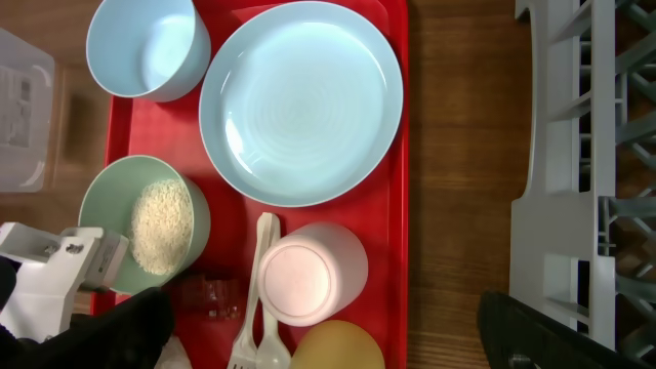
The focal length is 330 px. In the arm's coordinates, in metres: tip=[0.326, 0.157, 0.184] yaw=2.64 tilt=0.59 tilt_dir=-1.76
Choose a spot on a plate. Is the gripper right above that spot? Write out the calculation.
Plate: at (301, 95)
Spot straight below the gripper: (371, 253)
Gap right in the picture ~ -0.063 m
Gap up in the picture ~ 0.144 m
Picture right, in the arm's axes = (cos(yaw), sin(yaw)) = (cos(2.64), sin(2.64)) = (-0.877, 0.481)
Picture up, in the arm's axes = (-sin(yaw), cos(yaw)) = (-0.481, -0.877)
Move = gap right * picture right + gap up * picture up = -0.063 * (-0.877, 0.481) + 0.144 * (-0.481, -0.877) = (-0.014, -0.157) m
Goal = tip + move = (0.326, 0.157) + (-0.014, -0.157) = (0.312, 0.000) m
Distance to move = sqrt((-0.014)**2 + (-0.157)**2) = 0.158 m
Lined up (within 0.02 m)? 0.158 >= 0.02, so no
